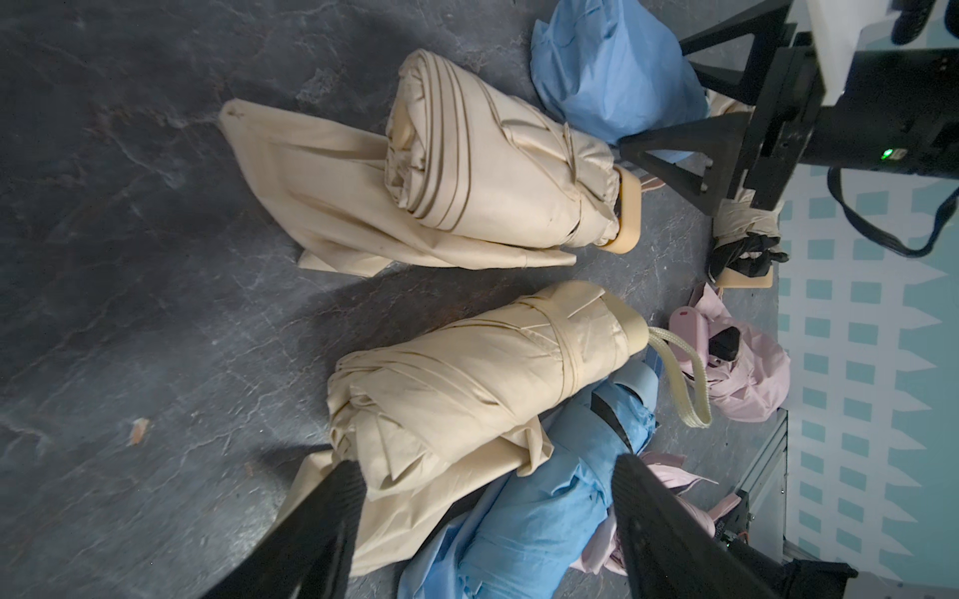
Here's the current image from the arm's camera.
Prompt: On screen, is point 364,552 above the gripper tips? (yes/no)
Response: no

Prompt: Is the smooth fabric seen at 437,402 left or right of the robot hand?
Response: left

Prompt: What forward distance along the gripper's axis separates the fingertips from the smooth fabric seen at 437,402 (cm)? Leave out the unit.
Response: 3.5

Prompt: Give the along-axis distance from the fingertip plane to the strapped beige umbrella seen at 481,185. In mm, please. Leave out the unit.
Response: 76

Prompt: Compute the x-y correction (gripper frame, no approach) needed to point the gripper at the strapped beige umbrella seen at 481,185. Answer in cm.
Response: left 0.1, up 6.3

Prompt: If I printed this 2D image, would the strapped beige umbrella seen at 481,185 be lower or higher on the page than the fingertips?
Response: higher

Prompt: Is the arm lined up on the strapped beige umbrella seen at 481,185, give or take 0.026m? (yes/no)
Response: no

